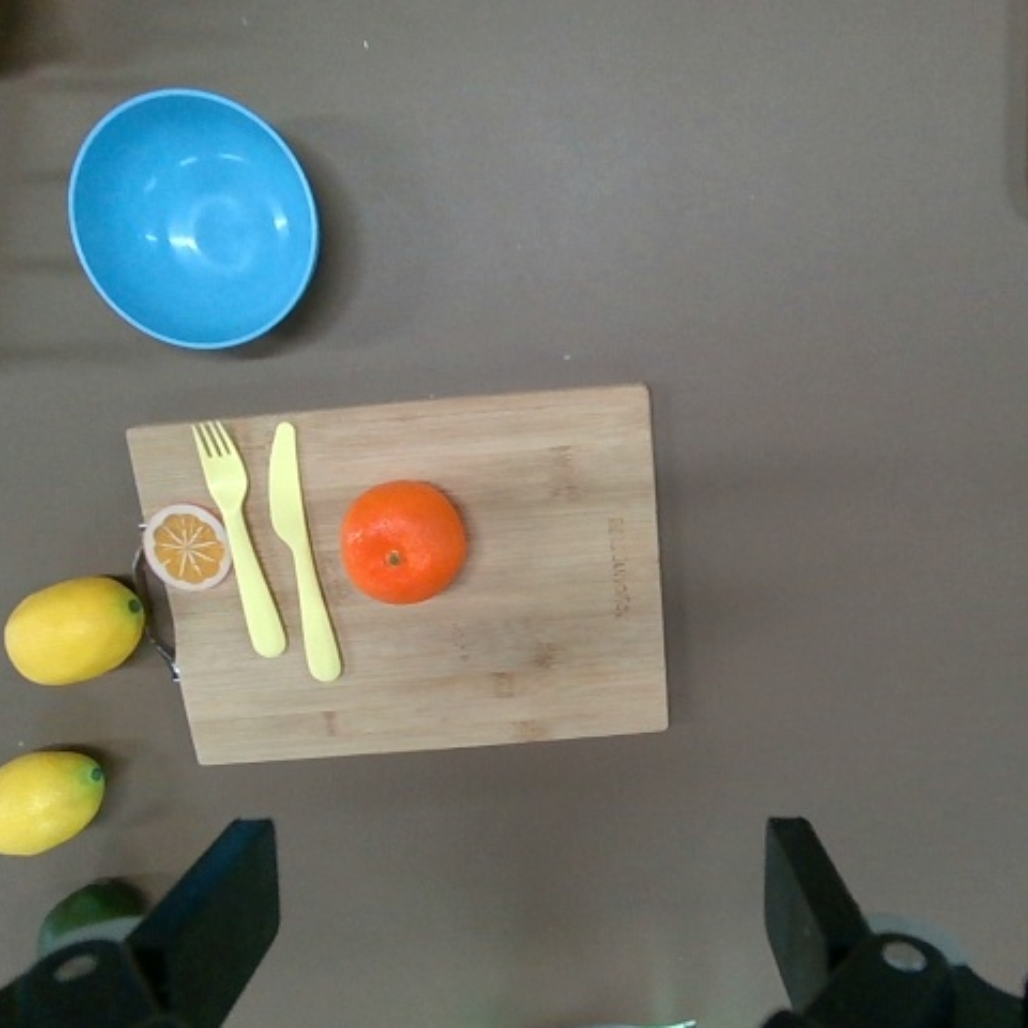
Question: What gripper opening do I need for the orange at column 401, row 530?
Answer: Around 7.3 cm, I'd say.

Question: Tell me the distance between the camera and the yellow knife.
Answer: 52.8 cm from the camera.

